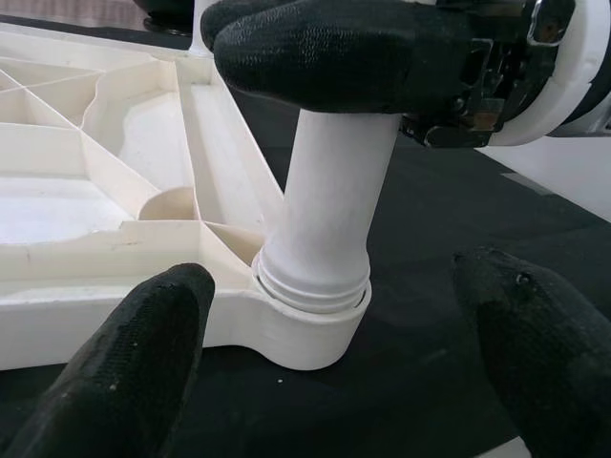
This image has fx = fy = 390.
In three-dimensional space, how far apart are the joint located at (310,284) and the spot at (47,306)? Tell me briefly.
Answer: About 8.4 cm.
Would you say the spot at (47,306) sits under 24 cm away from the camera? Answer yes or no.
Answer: yes
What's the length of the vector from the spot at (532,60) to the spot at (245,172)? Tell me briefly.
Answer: approx 19.6 cm
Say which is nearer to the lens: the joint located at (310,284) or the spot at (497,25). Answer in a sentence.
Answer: It's the spot at (497,25).
